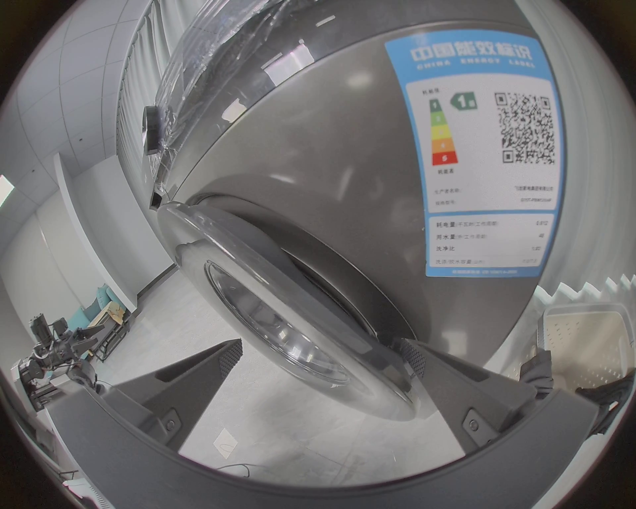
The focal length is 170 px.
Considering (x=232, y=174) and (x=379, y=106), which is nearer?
(x=379, y=106)

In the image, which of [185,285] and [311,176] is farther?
[185,285]

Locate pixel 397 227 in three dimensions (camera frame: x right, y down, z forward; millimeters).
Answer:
(39, -13, 80)

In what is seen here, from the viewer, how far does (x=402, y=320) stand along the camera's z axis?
0.12m

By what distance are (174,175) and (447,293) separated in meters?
0.28

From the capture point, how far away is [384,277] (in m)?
0.10

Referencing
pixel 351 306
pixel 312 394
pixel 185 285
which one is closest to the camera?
pixel 351 306

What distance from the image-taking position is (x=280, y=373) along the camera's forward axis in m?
0.65

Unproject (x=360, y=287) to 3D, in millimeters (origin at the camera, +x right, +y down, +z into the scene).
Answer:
(31, 24, 123)

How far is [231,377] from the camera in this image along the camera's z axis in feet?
2.25

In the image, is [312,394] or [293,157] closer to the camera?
[293,157]

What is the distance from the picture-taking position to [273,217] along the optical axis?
0.401 feet

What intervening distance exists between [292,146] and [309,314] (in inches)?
3.27

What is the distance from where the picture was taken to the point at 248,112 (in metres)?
0.07

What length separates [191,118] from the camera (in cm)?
9.1

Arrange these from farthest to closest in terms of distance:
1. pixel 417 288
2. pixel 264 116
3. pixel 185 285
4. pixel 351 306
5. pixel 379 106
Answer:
pixel 185 285
pixel 351 306
pixel 417 288
pixel 264 116
pixel 379 106

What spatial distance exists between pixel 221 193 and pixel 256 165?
0.190ft

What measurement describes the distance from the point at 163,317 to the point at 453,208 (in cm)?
234.4

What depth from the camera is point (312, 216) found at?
0.10 m

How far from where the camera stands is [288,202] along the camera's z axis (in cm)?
10.5

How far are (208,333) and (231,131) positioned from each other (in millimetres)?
1338

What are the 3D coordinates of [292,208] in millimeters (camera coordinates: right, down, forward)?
(-16, -29, 107)

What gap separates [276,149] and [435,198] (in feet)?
0.27
